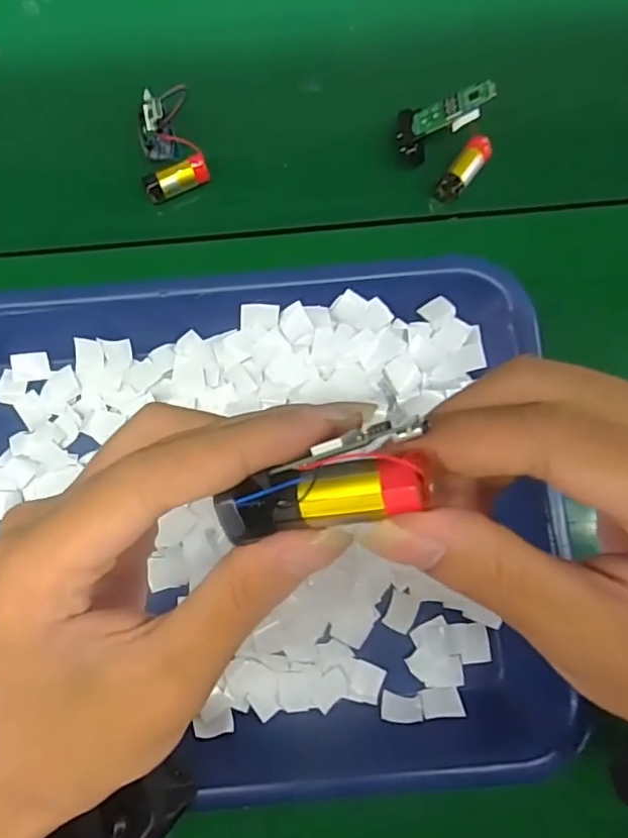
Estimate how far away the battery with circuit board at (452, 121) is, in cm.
31.6
